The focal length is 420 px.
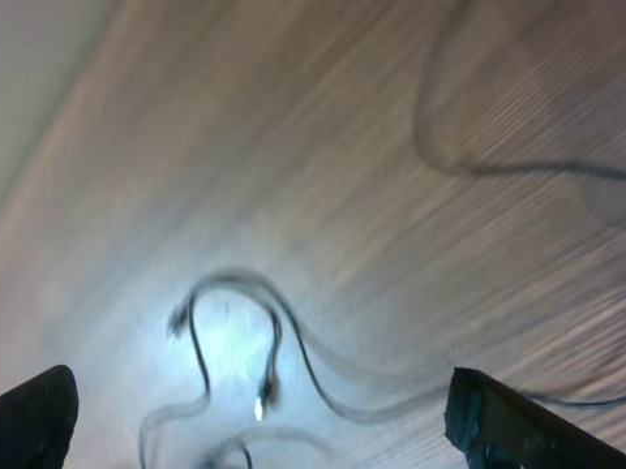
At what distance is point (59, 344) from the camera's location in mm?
516

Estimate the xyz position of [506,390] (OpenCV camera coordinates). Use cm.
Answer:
(3.7, 3.0, 8.5)

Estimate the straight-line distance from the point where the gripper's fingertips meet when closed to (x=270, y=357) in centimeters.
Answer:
30.7

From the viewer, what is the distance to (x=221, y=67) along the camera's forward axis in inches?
15.57

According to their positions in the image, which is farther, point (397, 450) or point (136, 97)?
point (136, 97)

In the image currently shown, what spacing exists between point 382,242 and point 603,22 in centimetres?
19.7

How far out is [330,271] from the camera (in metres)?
0.362

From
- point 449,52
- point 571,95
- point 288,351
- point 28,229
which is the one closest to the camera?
point 571,95

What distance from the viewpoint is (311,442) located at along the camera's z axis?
377mm

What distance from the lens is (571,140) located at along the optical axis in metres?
0.291

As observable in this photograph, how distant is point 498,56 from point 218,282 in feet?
0.975

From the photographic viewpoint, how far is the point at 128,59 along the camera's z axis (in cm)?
44.2

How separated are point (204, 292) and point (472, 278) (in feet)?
0.808

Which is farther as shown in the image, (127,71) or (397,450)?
(127,71)

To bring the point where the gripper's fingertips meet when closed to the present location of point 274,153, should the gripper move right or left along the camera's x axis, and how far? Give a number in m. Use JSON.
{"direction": "left", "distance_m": 0.025}

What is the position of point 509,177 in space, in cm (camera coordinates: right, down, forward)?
(13.4, -3.9, 30.6)

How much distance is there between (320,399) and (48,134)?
456 millimetres

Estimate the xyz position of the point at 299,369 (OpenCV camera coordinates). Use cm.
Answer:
(-1.3, 12.0, 37.8)

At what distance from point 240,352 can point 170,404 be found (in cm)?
11.8

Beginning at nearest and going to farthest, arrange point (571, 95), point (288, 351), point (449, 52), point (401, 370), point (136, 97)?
1. point (571, 95)
2. point (449, 52)
3. point (401, 370)
4. point (288, 351)
5. point (136, 97)

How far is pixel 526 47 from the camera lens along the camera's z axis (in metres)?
0.298

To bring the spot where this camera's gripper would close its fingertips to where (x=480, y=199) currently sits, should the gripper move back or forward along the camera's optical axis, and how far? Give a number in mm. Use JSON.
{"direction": "forward", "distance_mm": 220}

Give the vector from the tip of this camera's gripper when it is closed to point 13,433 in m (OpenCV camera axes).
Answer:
(-0.041, -0.001, -0.028)

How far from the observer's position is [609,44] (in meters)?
0.281

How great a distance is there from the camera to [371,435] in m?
0.355

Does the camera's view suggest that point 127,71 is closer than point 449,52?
No

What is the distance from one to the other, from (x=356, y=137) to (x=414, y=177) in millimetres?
57
